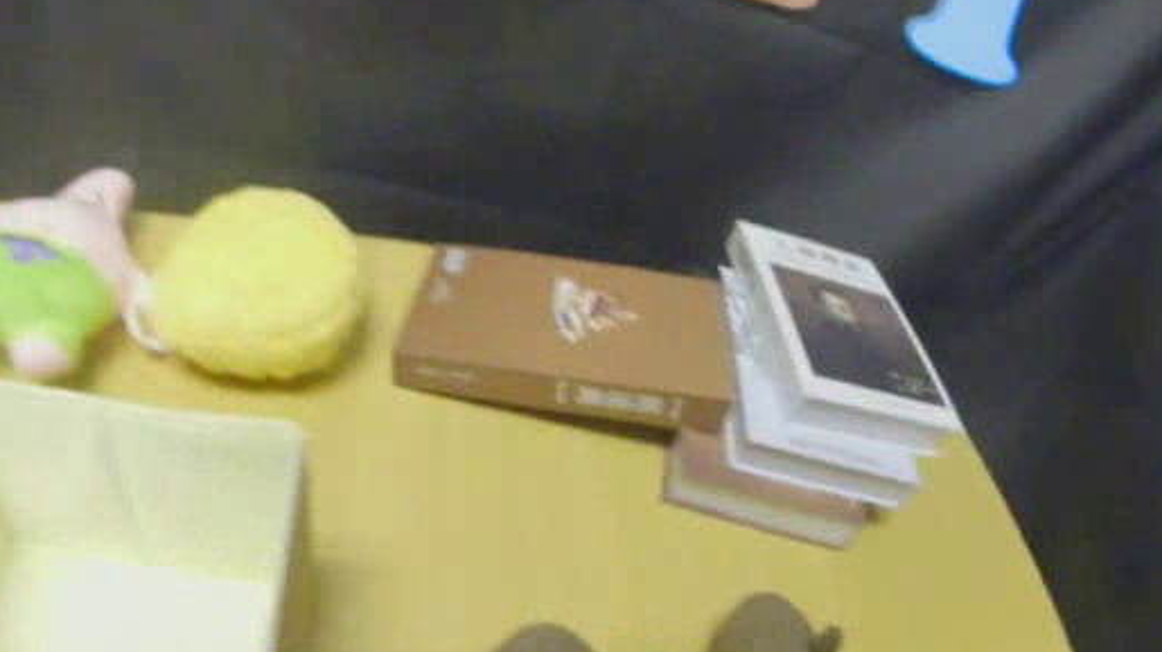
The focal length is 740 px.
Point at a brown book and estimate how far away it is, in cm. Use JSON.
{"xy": [540, 330], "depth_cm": 59.7}
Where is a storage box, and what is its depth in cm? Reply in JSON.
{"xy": [39, 578], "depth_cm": 36.9}
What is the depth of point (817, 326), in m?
0.60
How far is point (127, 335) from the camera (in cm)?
55.5
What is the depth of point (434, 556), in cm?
46.9
